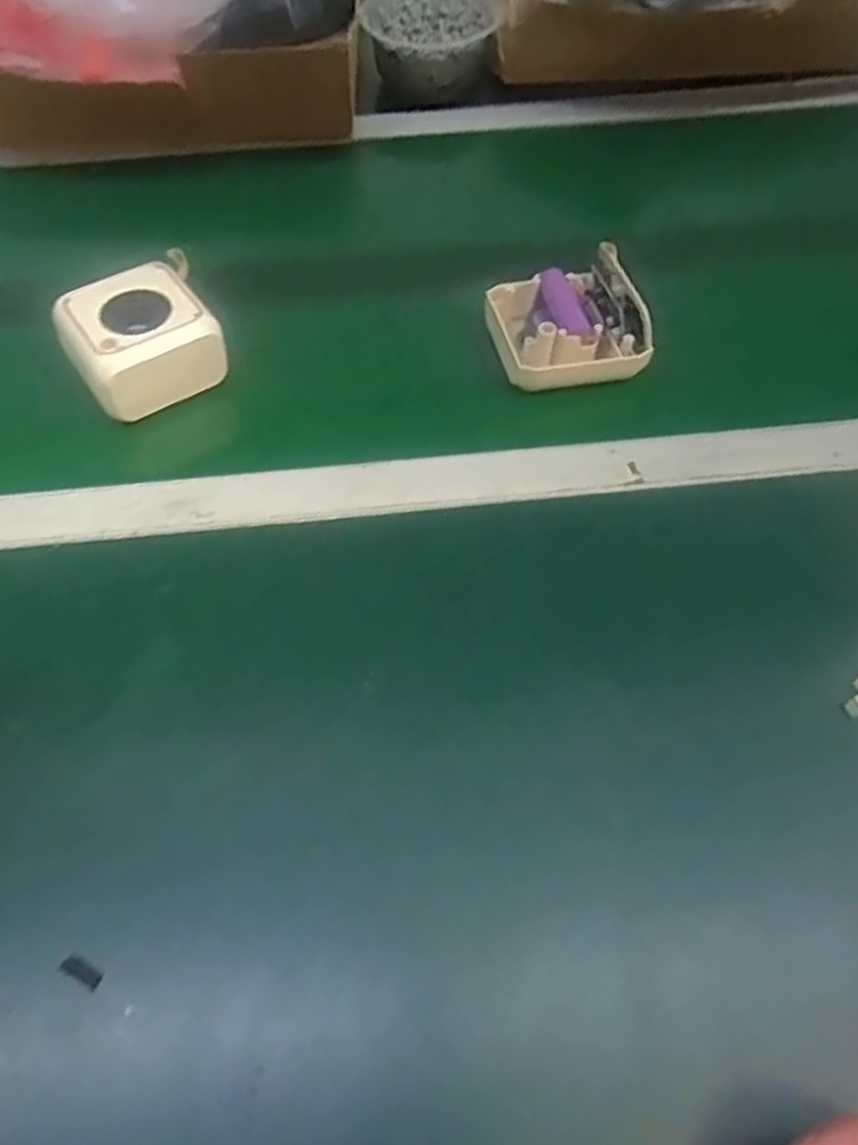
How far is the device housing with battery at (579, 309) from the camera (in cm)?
52.7
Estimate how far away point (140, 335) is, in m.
0.492
